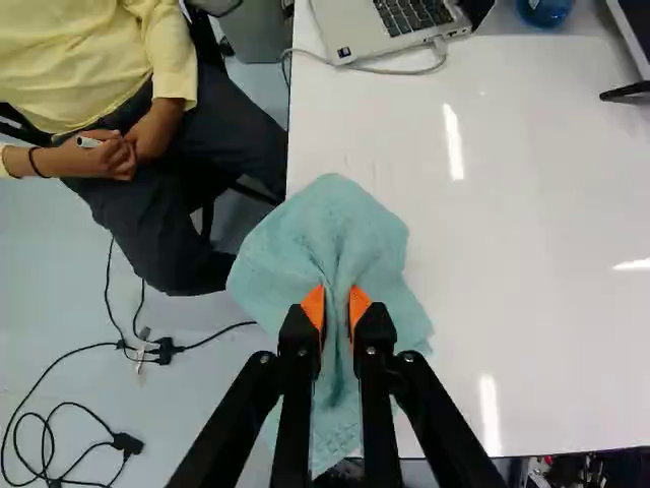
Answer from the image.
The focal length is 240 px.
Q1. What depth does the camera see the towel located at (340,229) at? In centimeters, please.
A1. Roughly 20.1 centimetres.

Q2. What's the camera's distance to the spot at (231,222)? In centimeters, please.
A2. Roughly 118.4 centimetres.

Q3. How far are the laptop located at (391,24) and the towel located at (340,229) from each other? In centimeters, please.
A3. Roughly 38.0 centimetres.

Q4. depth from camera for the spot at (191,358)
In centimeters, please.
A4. Roughly 103.0 centimetres.

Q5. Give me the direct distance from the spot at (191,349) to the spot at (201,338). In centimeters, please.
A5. Roughly 6.1 centimetres.

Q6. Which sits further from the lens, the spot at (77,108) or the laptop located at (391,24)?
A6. The spot at (77,108).

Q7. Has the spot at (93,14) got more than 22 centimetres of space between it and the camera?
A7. Yes.

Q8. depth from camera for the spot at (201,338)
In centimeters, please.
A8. Roughly 104.7 centimetres.

